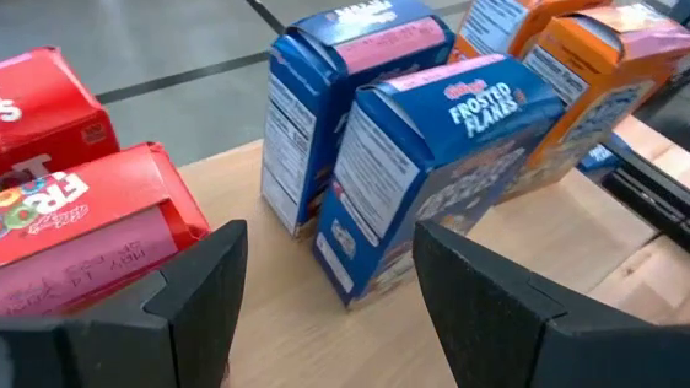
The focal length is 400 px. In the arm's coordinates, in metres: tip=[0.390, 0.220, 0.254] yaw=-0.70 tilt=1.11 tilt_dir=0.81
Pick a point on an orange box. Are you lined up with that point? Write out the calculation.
Orange box: pixel (607, 52)
Spot straight below the gripper: (293, 369)
Error right in the image ~ 0.132 m
Error up in the image ~ 0.104 m
Image right, in the arm's axes = (cos(yaw), sin(yaw)) = (cos(-0.70), sin(-0.70)) = (0.765, -0.644)
Image up, in the arm's axes = (-sin(yaw), cos(yaw)) = (0.644, 0.765)
Move = error right * image right + error up * image up = 0.132 * (0.765, -0.644) + 0.104 * (0.644, 0.765) = (0.168, -0.005) m
Goal = tip + move = (0.390, 0.220) + (0.168, -0.005) = (0.558, 0.215) m
Distance to move = sqrt(0.168**2 + (-0.005)**2) = 0.168 m
Lined up (within 0.02 m)? 0.168 >= 0.02, so no
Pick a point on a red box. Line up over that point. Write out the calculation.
Red box: pixel (6, 123)
Spot straight below the gripper: (293, 369)
Error right in the image ~ -0.094 m
Error up in the image ~ 0.024 m
Image right, in the arm's axes = (cos(yaw), sin(yaw)) = (cos(-0.70), sin(-0.70)) = (0.765, -0.644)
Image up, in the arm's axes = (-sin(yaw), cos(yaw)) = (0.644, 0.765)
Move = error right * image right + error up * image up = -0.094 * (0.765, -0.644) + 0.024 * (0.644, 0.765) = (-0.056, 0.079) m
Goal = tip + move = (0.390, 0.220) + (-0.056, 0.079) = (0.334, 0.299) m
Distance to move = sqrt((-0.056)**2 + 0.079**2) = 0.097 m
Lined up before moving (within 0.02 m)? 0.097 >= 0.02, so no
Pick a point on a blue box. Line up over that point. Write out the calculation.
Blue box: pixel (368, 42)
Spot straight below the gripper: (293, 369)
Error right in the image ~ 0.015 m
Error up in the image ~ 0.080 m
Image right, in the arm's axes = (cos(yaw), sin(yaw)) = (cos(-0.70), sin(-0.70)) = (0.765, -0.644)
Image up, in the arm's axes = (-sin(yaw), cos(yaw)) = (0.644, 0.765)
Move = error right * image right + error up * image up = 0.015 * (0.765, -0.644) + 0.080 * (0.644, 0.765) = (0.063, 0.052) m
Goal = tip + move = (0.390, 0.220) + (0.063, 0.052) = (0.453, 0.272) m
Distance to move = sqrt(0.063**2 + 0.052**2) = 0.082 m
Lined up before moving (within 0.02 m)? 0.082 >= 0.02, so no
